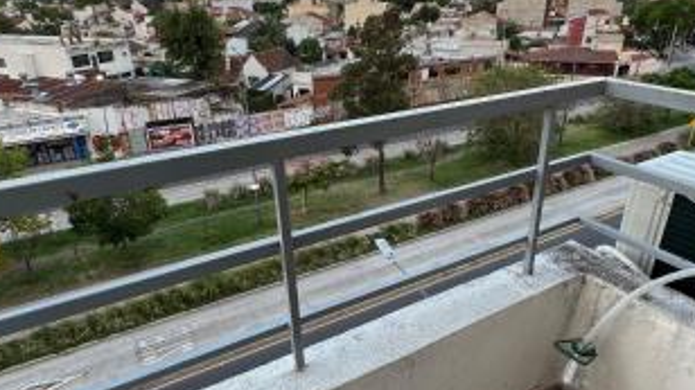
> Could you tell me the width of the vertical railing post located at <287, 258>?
1.0 inches
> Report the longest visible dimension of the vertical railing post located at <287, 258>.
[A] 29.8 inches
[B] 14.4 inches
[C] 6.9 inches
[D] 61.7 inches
B
